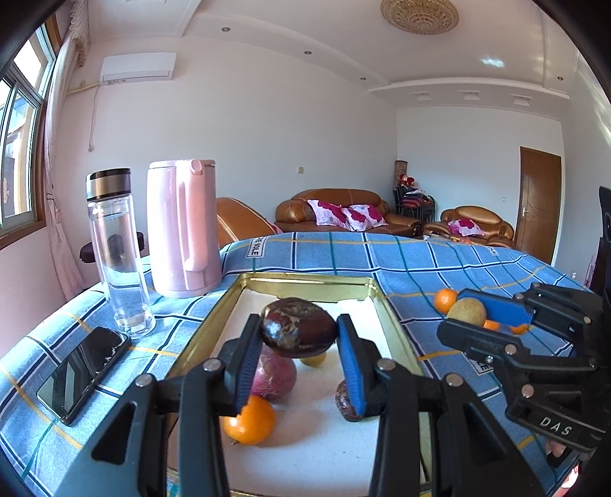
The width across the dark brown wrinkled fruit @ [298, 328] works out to 3.6 centimeters.
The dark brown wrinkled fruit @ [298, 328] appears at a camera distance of 10.3 centimeters.
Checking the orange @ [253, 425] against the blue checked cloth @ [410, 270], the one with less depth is the orange.
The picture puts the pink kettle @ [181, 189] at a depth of 29.2 centimeters.
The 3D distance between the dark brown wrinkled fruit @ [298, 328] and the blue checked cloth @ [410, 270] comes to 40.9 centimeters.
